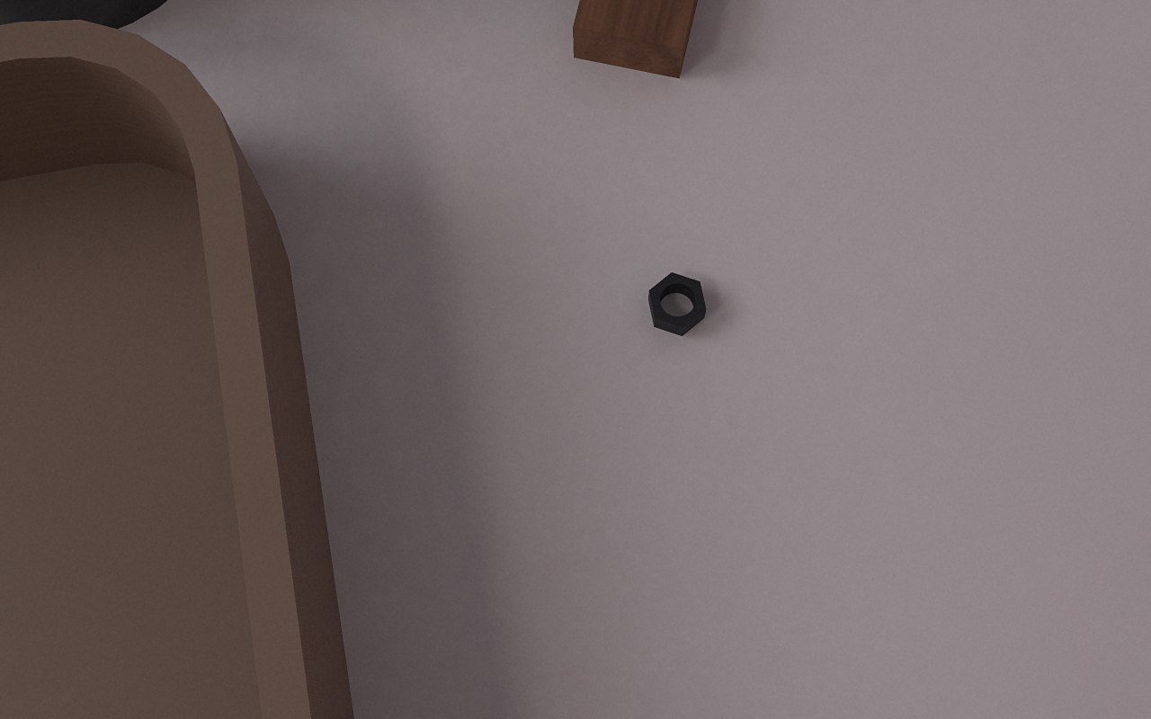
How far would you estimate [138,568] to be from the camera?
263mm

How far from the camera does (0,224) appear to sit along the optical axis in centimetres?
28.3

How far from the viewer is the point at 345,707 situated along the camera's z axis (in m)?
0.250

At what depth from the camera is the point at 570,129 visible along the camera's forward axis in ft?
0.956

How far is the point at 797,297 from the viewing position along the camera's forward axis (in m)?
0.280

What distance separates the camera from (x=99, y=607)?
0.261 meters

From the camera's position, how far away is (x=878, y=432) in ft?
0.891

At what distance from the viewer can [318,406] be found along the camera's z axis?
275 mm

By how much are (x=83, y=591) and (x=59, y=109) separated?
0.280 feet

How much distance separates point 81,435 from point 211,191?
0.059 m

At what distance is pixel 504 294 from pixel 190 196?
0.063 meters

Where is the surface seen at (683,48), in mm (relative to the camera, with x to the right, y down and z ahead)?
(21, -60, 286)

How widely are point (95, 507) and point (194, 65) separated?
9.1 cm

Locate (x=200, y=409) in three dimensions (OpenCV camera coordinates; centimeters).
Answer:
(-6.8, 0.9, 27.2)

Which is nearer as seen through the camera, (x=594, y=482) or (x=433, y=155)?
(x=594, y=482)

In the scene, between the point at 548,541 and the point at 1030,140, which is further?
the point at 1030,140

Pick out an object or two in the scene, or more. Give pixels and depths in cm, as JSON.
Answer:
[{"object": "nut", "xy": [681, 288], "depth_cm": 27.8}]
